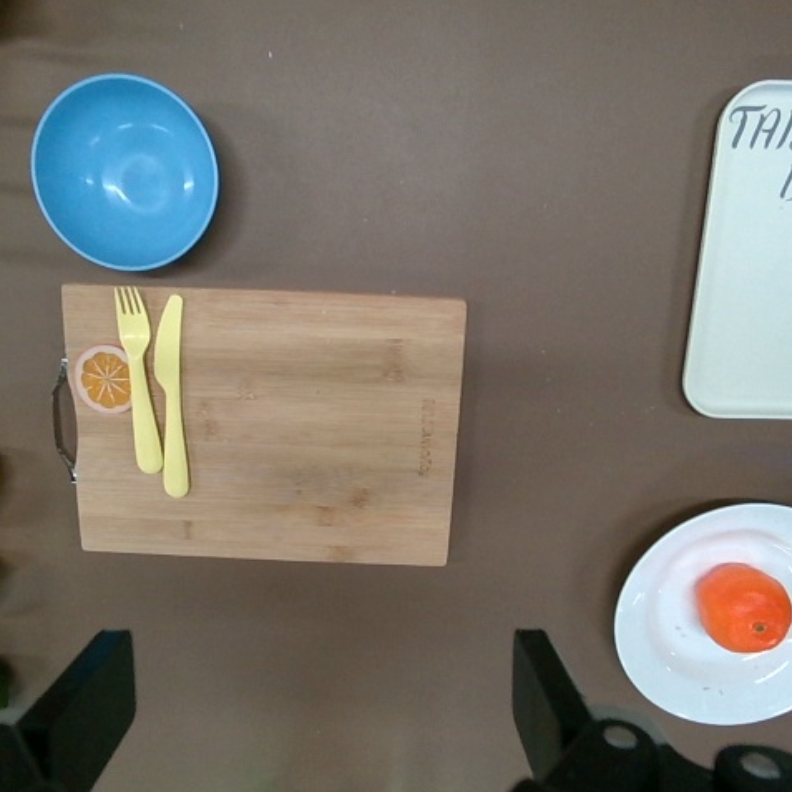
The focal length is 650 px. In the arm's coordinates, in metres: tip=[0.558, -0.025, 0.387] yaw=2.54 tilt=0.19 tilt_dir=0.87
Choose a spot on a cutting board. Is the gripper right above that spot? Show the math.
Cutting board: pixel (321, 397)
Where the gripper would land: (360, 349)
Offset right in the picture ≈ -0.033 m
Offset up in the picture ≈ -0.040 m
Picture right, in the arm's axes = (cos(yaw), sin(yaw)) = (cos(2.54), sin(2.54)) = (-0.824, 0.566)
Picture up, in the arm's axes = (-sin(yaw), cos(yaw)) = (-0.566, -0.824)
Move = offset right × picture right + offset up × picture up = -0.033 × (-0.824, 0.566) + (-0.040) × (-0.566, -0.824) = (0.050, 0.014) m
Goal = tip + move = (0.558, -0.025) + (0.050, 0.014) = (0.608, -0.011) m
Distance to move = √(0.050² + 0.014²) = 0.052 m
Lined up (within 0.02 m)? 0.052 ≥ 0.02, so no
